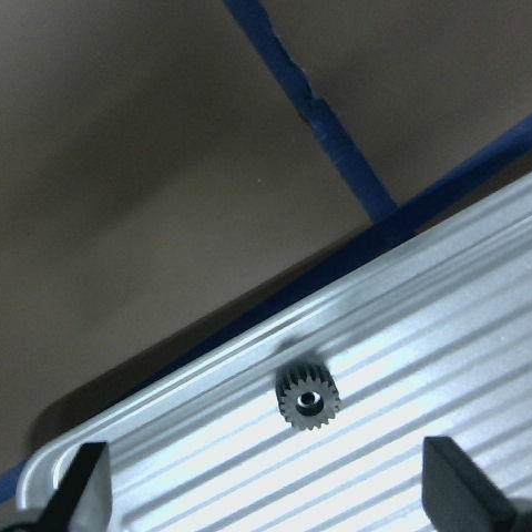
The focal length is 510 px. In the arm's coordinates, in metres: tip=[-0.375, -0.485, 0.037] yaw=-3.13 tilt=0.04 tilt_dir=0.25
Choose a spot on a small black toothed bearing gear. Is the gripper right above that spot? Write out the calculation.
Small black toothed bearing gear: pixel (307, 394)
Where the gripper would land: (261, 414)
Offset right in the image ≈ 0.017 m
Offset up in the image ≈ 0.011 m
Image right, in the arm's axes = (cos(yaw), sin(yaw)) = (cos(-3.13), sin(-3.13)) = (-1.000, -0.012)
Image up, in the arm's axes = (-sin(yaw), cos(yaw)) = (0.012, -1.000)
Move = offset right × image right + offset up × image up = 0.017 × (-1.000, -0.012) + 0.011 × (0.012, -1.000) = (-0.017, -0.011) m
New position = tip + move = (-0.375, -0.485) + (-0.017, -0.011) = (-0.392, -0.496) m
Length of the move = √((-0.017)² + (-0.011)²) = 0.02025 m
Lined up (within 0.02 m)? 0.02025 ≥ 0.02, so no
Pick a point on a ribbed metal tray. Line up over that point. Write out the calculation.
Ribbed metal tray: pixel (448, 337)
Where the gripper would land: (261, 414)
Offset right in the image ≈ 0.067 m
Offset up in the image ≈ 0.030 m
Image right, in the arm's axes = (cos(yaw), sin(yaw)) = (cos(-3.13), sin(-3.13)) = (-1.000, -0.012)
Image up, in the arm's axes = (-sin(yaw), cos(yaw)) = (0.012, -1.000)
Move = offset right × image right + offset up × image up = 0.067 × (-1.000, -0.012) + 0.030 × (0.012, -1.000) = (-0.067, -0.031) m
New position = tip + move = (-0.375, -0.485) + (-0.067, -0.031) = (-0.442, -0.516) m
Length of the move = √((-0.067)² + (-0.031)²) = 0.074 m
Lined up before the move (within 0.02 m)? 0.074 ≥ 0.02, so no
